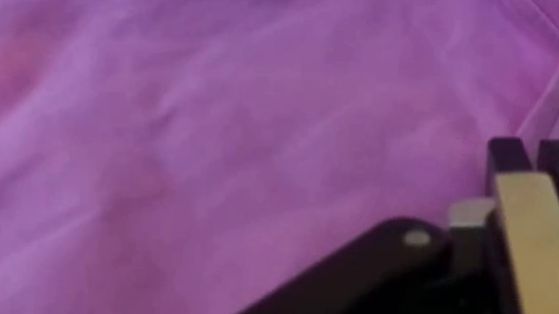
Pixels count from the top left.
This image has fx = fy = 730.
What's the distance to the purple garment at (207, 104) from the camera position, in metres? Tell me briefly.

Depth: 0.207 metres.

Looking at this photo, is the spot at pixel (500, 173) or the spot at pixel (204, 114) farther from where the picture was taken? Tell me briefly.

It would be the spot at pixel (204, 114).

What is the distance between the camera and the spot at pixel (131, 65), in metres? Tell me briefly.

Depth: 0.213 metres.

